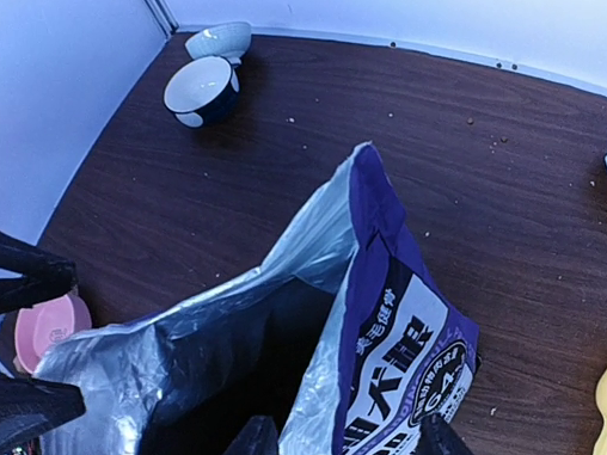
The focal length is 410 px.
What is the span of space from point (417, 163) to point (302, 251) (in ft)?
1.240

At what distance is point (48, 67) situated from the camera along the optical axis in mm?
576

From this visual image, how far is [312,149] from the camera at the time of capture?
1.735 feet

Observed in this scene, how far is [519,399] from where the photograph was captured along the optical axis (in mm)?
341

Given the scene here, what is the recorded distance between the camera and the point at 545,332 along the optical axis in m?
0.360

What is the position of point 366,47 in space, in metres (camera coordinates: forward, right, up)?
(0.593, 0.096, 0.286)

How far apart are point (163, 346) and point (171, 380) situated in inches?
0.81

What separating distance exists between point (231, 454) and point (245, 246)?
0.422 m

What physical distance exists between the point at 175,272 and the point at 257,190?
5.94 inches

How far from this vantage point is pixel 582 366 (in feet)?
1.093

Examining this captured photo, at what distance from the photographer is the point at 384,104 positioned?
534 mm

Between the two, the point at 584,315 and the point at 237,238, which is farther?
the point at 237,238

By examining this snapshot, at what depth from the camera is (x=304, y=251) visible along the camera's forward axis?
142mm

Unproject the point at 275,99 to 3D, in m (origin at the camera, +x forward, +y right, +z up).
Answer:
(0.586, -0.044, 0.191)

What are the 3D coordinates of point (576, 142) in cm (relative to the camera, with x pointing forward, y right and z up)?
(43.7, 35.5, 11.0)

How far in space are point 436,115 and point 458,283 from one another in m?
0.233

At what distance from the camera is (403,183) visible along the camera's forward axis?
47.5 centimetres

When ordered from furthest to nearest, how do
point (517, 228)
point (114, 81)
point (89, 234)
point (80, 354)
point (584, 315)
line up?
1. point (114, 81)
2. point (89, 234)
3. point (517, 228)
4. point (584, 315)
5. point (80, 354)

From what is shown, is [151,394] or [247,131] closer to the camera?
[151,394]

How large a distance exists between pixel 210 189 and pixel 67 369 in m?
0.419

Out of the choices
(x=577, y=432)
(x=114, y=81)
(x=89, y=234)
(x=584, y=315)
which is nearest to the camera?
(x=577, y=432)

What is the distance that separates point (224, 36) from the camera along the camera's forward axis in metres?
0.573

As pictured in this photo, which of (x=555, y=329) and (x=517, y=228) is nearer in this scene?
(x=555, y=329)
